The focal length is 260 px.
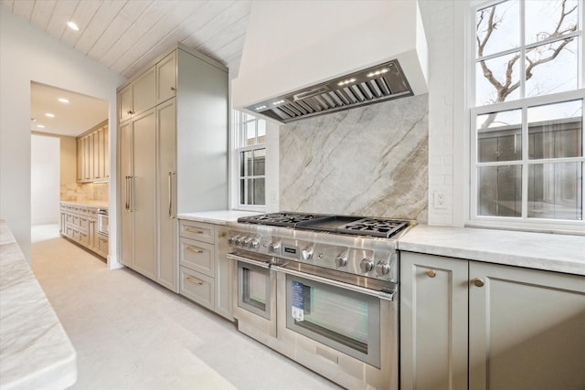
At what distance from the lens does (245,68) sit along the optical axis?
2039mm

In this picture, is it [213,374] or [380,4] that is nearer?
[380,4]

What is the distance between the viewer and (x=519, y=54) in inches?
65.1

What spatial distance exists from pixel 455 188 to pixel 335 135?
991 mm

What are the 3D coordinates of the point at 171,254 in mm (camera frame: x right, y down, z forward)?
(-1275, 625, 2744)

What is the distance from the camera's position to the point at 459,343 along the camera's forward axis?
45.7 inches

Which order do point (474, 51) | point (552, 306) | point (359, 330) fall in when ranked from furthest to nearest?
1. point (474, 51)
2. point (359, 330)
3. point (552, 306)

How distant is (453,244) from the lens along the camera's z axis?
1216mm

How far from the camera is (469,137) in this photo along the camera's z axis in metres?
1.74

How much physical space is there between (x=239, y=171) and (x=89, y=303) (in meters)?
2.05

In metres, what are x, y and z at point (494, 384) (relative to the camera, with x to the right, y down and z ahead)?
(0.85, 0.79, 1.09)

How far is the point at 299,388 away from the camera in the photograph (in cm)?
154

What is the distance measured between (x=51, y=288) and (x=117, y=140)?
2008 mm

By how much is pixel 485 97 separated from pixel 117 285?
4.03 m

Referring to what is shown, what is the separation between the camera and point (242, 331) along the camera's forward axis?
208 cm

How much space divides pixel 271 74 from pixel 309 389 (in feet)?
6.65

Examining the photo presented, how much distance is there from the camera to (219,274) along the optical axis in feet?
7.29

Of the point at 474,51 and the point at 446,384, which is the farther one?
the point at 474,51

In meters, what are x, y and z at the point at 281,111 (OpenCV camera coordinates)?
(-0.10, -0.73, 2.28)

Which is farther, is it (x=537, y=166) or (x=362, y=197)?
(x=362, y=197)

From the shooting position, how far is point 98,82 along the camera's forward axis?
3564 mm

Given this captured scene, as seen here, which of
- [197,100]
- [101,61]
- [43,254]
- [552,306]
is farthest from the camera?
[43,254]

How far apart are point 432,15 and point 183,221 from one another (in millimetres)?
2698
